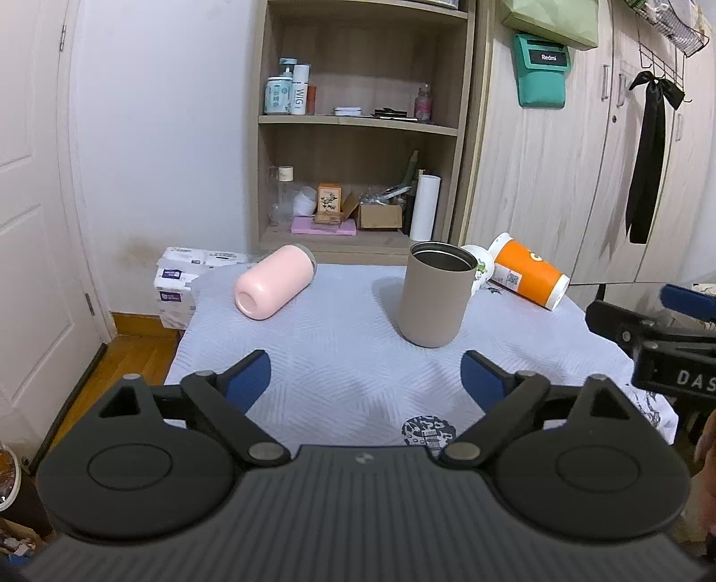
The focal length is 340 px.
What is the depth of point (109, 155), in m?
0.931
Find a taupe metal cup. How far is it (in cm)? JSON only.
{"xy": [441, 271], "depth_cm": 32.4}
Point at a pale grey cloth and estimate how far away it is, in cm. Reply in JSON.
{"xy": [349, 380], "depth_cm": 31.6}
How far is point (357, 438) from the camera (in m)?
0.255
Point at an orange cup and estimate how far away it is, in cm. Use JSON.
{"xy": [526, 273], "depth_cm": 47.4}
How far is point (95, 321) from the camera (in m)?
1.111
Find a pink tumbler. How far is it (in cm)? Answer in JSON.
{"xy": [264, 288], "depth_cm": 37.1}
